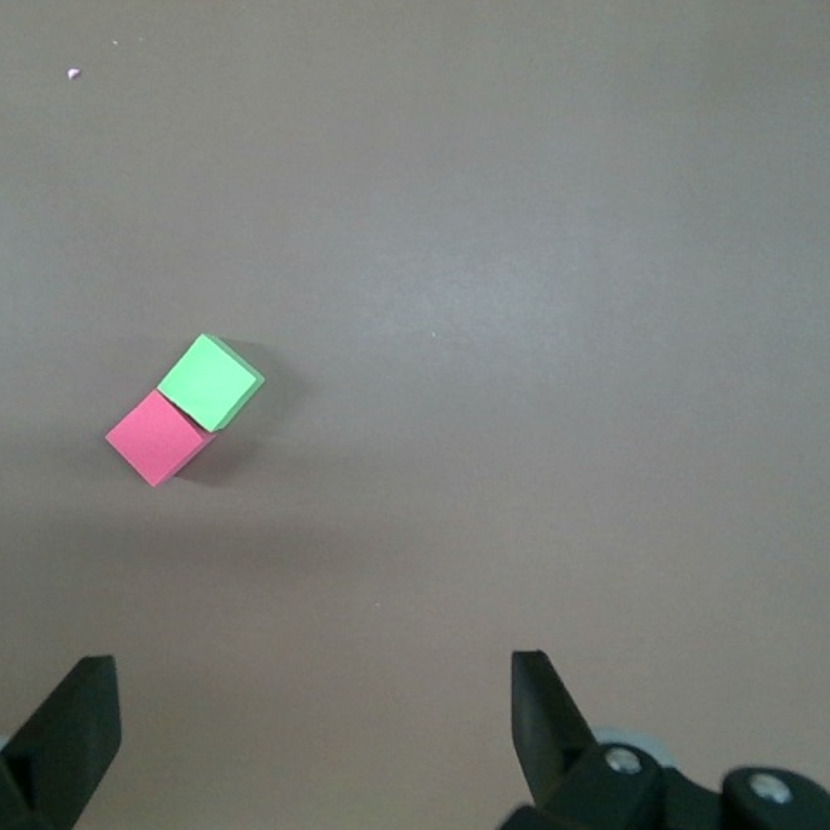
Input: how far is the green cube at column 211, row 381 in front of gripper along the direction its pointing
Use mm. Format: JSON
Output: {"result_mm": 395}
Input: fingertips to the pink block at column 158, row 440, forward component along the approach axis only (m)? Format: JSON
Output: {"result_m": 0.395}
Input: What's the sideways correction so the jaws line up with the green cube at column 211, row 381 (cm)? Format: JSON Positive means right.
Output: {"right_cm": -10.7}
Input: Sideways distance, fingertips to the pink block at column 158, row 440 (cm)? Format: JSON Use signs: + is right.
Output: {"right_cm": -15.3}
